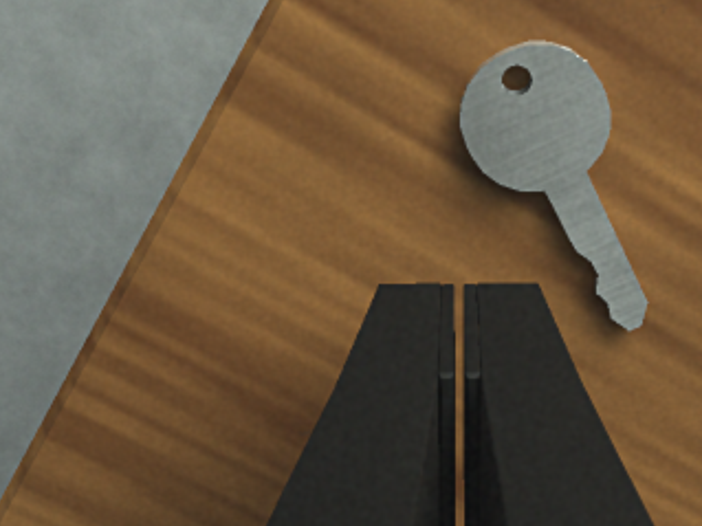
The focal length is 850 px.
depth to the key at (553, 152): 4.3in
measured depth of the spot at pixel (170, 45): 40.9in
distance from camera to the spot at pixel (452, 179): 4.6in
